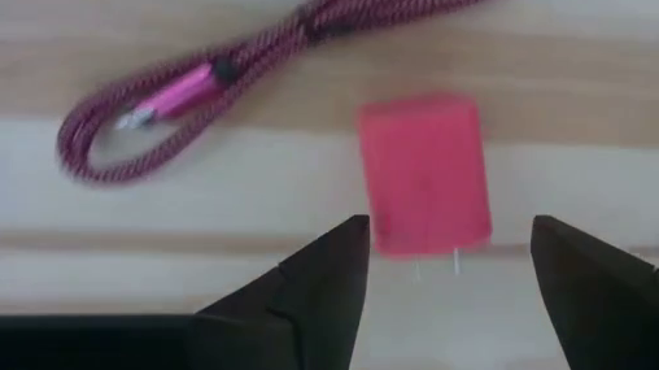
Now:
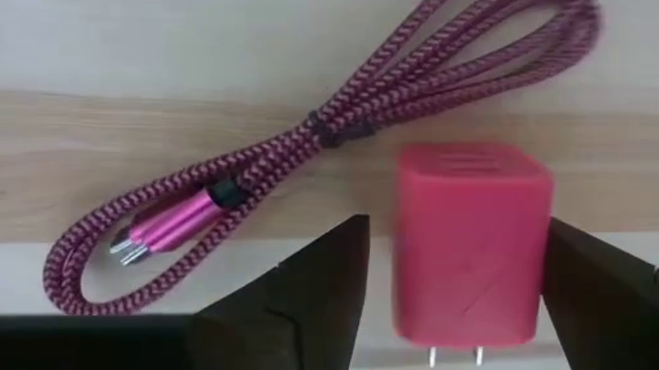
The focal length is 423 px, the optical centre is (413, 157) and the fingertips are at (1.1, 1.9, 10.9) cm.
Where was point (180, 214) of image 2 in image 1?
[185, 83]
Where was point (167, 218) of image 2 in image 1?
[171, 87]
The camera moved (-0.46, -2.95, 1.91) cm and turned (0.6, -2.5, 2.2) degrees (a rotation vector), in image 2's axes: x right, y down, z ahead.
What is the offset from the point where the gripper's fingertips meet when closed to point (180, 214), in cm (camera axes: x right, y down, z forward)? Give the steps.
Same point in image 1: (185, 83)
Lens distortion: small
Without the rotation = (185, 83) rotated by (-0.6, 2.5, -2.2) degrees = (206, 97)
Disparity in y = 97 - 214 = -117 px
Pixels from centre = 97 - 157 = -60 px
Depth = (focal length * move down - pixels from centre * move ahead) / disparity = (423 * (-2.95) - (-60) * 1.91) / (-117) = (-1247.85 - (-114.6)) / (-117) = -1133.25 / (-117) = 9.7 cm
Right of the camera = (x - centre x) * depth / focal length = (180 - 413) * 9.7 / 423 = -5.3 cm
Down from the camera = (y - centre y) * depth / focal length = (214 - 157) * 9.7 / 423 = 1.3 cm
Offset = (right, down, depth) - fingertips = (-5.3, 1.3, 9.7) - (1.1, 1.9, 10.9) = (-6.4, -0.6, -1.2) cm
If I closed now, would that point be between the fingertips? no
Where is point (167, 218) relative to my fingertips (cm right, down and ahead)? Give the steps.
Same point in image 1: (171, 87)
Lens distortion: small
Without the rotation = (171, 87) rotated by (-0.6, 2.5, -2.2) degrees = (193, 102)
Disparity in y = 102 - 218 = -116 px
Pixels from centre = 102 - 157 = -55 px
Depth = (focal length * move down - pixels from centre * move ahead) / disparity = (423 * (-2.95) - (-55) * 1.91) / (-116) = (-1247.85 - (-105.05)) / (-116) = -1142.8 / (-116) = 9.9 cm
Right of the camera = (x - centre x) * depth / focal length = (167 - 413) * 9.9 / 423 = -5.8 cm
Down from the camera = (y - centre y) * depth / focal length = (218 - 157) * 9.9 / 423 = 1.4 cm
Offset = (right, down, depth) - fingertips = (-5.8, 1.4, 9.9) - (1.1, 1.9, 10.9) = (-6.9, -0.5, -1.0) cm
If I closed now, would that point be between the fingertips? no
